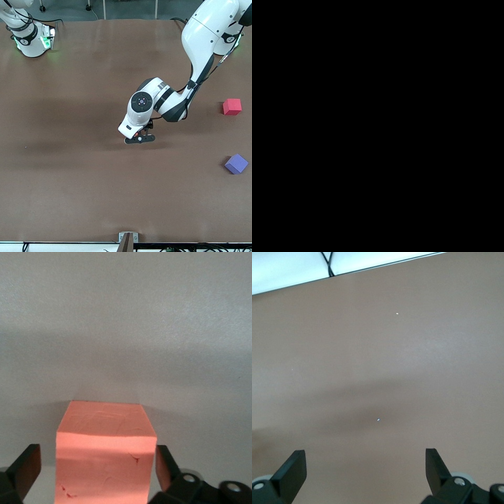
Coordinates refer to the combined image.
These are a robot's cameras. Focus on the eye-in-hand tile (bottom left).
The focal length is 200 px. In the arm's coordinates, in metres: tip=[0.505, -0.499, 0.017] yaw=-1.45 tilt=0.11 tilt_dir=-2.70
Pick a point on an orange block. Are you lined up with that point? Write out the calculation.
Orange block: at (106, 454)
Going straight down, the gripper lands at: (98, 457)
Error right in the image ≈ 0.006 m
Error up in the image ≈ 0.025 m
Image right, in the arm's axes = (cos(yaw), sin(yaw)) = (cos(-1.45), sin(-1.45)) = (0.121, -0.993)
Image up, in the arm's axes = (-sin(yaw), cos(yaw)) = (0.993, 0.121)
Move = error right * image right + error up * image up = 0.006 * (0.121, -0.993) + 0.025 * (0.993, 0.121) = (0.026, -0.003) m
Goal = tip + move = (0.505, -0.499) + (0.026, -0.003) = (0.531, -0.502) m
Length of the move = sqrt(0.026^2 + (-0.003)^2) = 0.026 m
Lined up (within 0.02 m)? 0.026 >= 0.02, so no
